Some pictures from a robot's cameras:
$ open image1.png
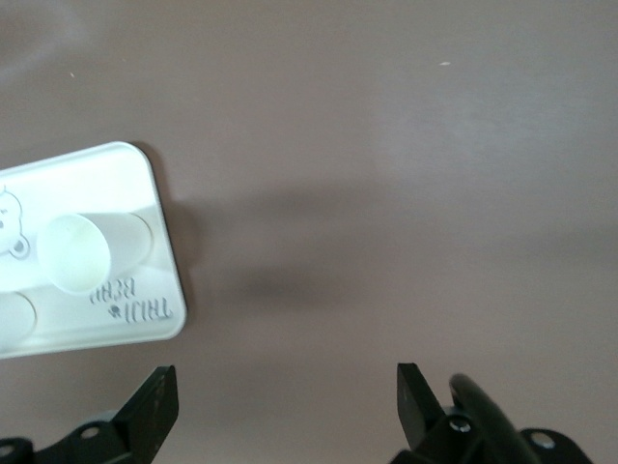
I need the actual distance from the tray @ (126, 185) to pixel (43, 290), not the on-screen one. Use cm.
Approx. 18.3 cm
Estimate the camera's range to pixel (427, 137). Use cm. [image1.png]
Approx. 34.5 cm
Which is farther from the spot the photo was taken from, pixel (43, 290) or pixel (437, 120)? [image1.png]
Pixel (43, 290)
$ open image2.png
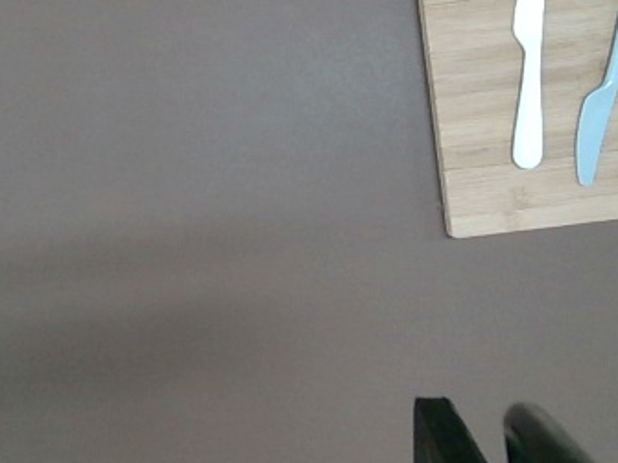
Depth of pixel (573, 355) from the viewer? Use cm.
Approx. 61.6 cm
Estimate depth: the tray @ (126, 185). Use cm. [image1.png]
Approx. 40.5 cm
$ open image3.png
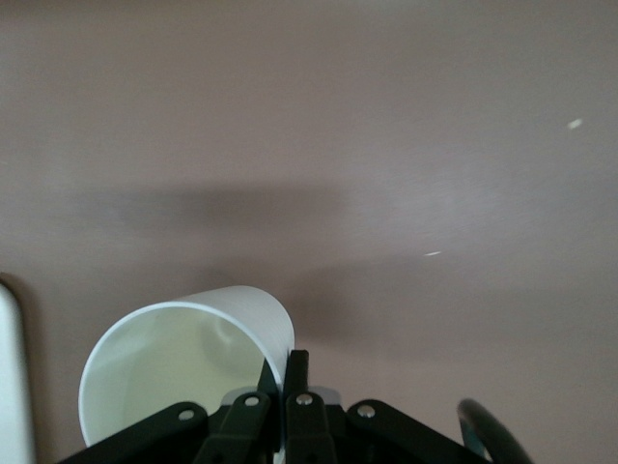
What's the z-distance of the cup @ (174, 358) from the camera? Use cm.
Approx. 18.0 cm
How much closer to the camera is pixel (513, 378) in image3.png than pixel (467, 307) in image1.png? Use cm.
10.0 cm
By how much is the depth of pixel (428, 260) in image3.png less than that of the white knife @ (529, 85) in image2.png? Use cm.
31.1 cm
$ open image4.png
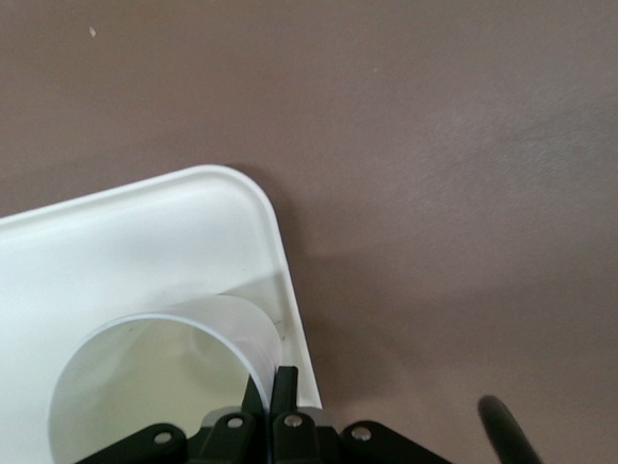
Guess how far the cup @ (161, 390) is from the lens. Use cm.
Approx. 18.1 cm
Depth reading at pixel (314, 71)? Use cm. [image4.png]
Approx. 20.5 cm
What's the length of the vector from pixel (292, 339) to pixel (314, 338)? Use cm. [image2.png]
Approx. 1.8 cm
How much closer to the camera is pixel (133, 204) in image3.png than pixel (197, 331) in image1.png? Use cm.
15.3 cm
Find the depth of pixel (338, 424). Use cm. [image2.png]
Approx. 61.3 cm
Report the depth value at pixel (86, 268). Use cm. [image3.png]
Approx. 27.7 cm
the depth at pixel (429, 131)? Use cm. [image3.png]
Approx. 25.6 cm
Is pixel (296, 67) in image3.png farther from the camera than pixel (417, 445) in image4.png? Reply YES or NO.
YES
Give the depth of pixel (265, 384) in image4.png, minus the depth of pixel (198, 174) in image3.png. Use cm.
-12.8 cm
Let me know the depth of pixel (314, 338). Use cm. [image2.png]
Approx. 60.3 cm
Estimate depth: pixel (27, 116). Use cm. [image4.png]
Approx. 21.6 cm
